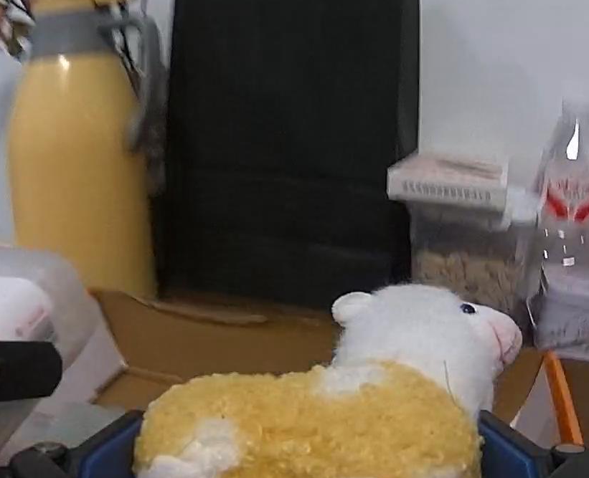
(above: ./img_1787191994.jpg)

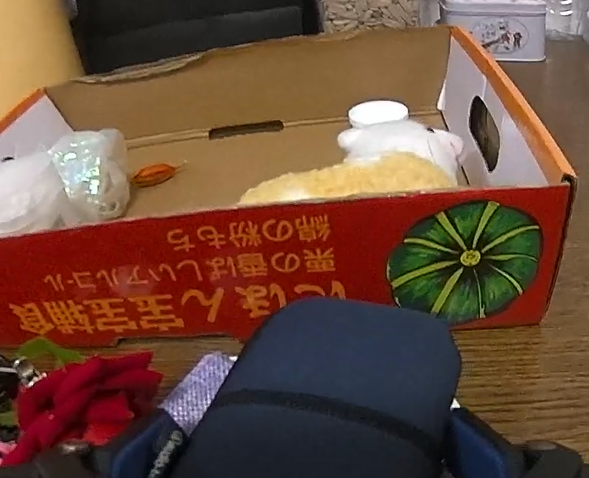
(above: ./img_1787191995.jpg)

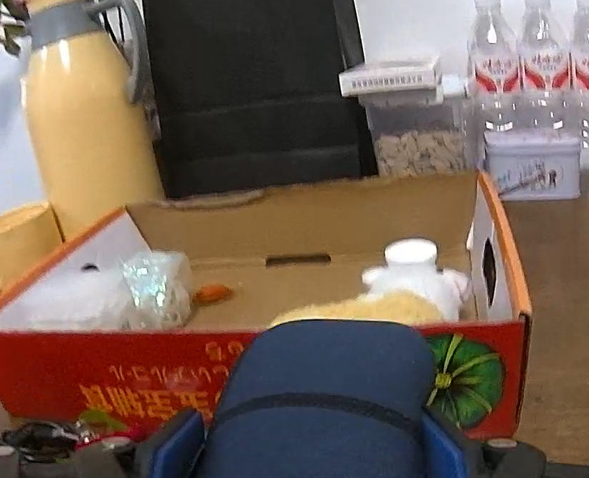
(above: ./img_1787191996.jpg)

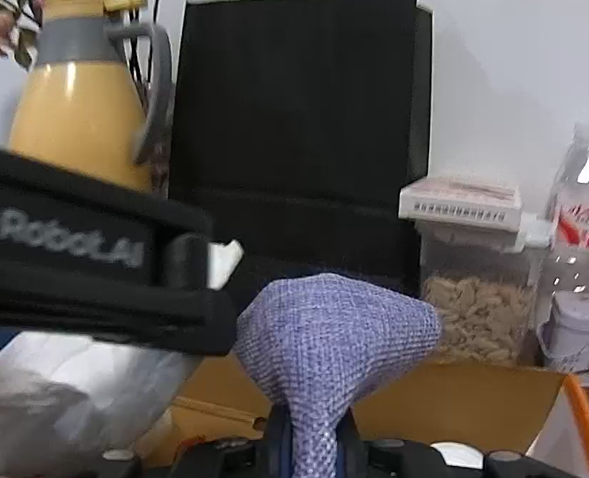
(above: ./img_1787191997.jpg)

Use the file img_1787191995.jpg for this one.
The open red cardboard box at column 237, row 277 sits 7.9 inches from the camera.
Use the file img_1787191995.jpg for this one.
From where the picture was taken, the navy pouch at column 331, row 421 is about 4.4 inches away.
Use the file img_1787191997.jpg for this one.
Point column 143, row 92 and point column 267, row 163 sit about 5.6 inches from each other.
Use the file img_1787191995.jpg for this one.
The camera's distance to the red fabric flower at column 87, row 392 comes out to 5.6 inches.
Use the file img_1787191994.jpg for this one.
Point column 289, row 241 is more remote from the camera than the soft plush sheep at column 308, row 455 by 16.8 inches.
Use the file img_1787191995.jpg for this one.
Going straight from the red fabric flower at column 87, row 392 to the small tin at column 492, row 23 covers 19.0 inches.
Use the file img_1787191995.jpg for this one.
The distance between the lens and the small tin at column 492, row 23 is 18.3 inches.
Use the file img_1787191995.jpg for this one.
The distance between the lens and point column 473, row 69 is 11.7 inches.
